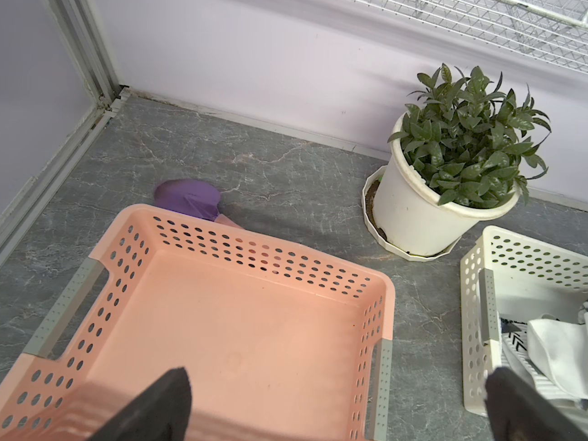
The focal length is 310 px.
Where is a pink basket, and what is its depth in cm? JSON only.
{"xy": [223, 301], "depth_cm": 36.6}
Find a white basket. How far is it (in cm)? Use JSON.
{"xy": [547, 278], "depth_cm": 47.2}
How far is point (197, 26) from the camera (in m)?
0.444
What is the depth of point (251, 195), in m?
0.455
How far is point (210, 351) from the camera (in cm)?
33.7
